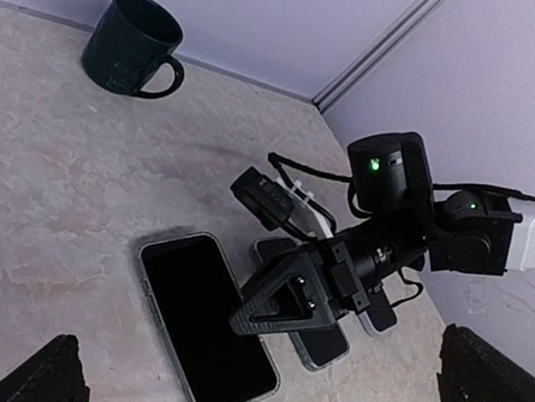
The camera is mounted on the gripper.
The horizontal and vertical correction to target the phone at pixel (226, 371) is 2.4 centimeters to the left and 20.3 centimeters down.
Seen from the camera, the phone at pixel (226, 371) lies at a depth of 30.5 centimeters.
